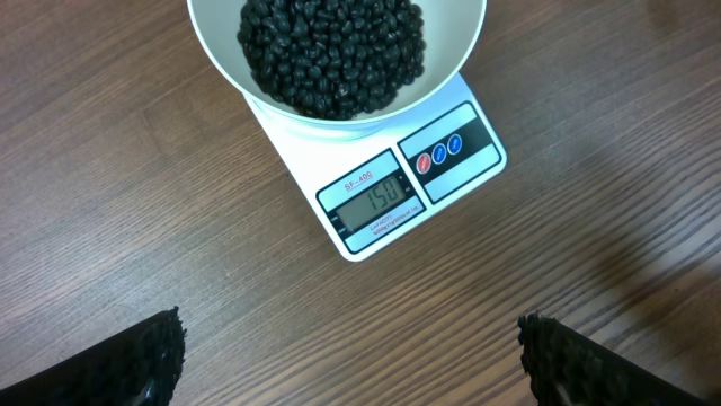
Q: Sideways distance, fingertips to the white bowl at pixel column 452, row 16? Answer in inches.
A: 2.3in right
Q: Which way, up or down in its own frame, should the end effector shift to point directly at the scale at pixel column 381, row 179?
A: down
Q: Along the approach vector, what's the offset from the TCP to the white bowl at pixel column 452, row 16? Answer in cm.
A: 19.6cm
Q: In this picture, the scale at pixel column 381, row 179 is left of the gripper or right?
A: right
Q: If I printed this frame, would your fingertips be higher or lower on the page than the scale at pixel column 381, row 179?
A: lower
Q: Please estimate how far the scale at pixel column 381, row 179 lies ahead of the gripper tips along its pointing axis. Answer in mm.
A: 187mm
